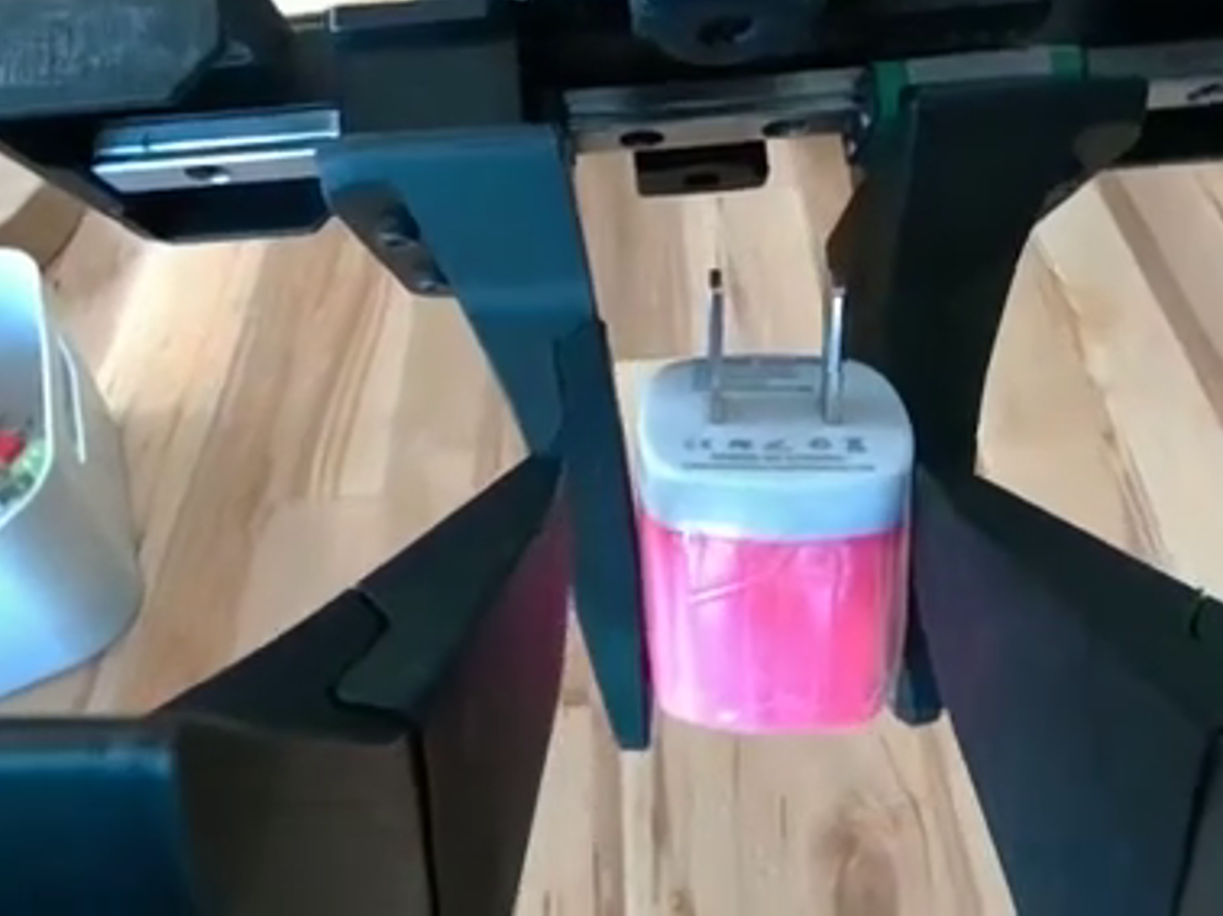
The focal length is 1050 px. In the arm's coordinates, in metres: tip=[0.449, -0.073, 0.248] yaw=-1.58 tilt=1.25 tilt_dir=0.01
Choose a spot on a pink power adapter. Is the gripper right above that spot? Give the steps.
Pink power adapter: at (771, 574)
Spot straight below the gripper: (744, 524)
Offset right in the picture ≈ 0.003 m
Offset up in the picture ≈ -0.003 m
Picture right, in the arm's axes = (cos(yaw), sin(yaw)) = (cos(-1.58), sin(-1.58)) = (-0.009, -1.000)
Picture up, in the arm's axes = (-sin(yaw), cos(yaw)) = (1.000, -0.009)
Move = offset right × picture right + offset up × picture up = 0.003 × (-0.009, -1.000) + (-0.003) × (1.000, -0.009) = (-0.003, -0.003) m
Goal = tip + move = (0.449, -0.073) + (-0.003, -0.003) = (0.446, -0.076) m
Distance to move = √((-0.003)² + (-0.003)²) = 0.004 m
Lined up (within 0.02 m)? 0.004 < 0.02, so yes
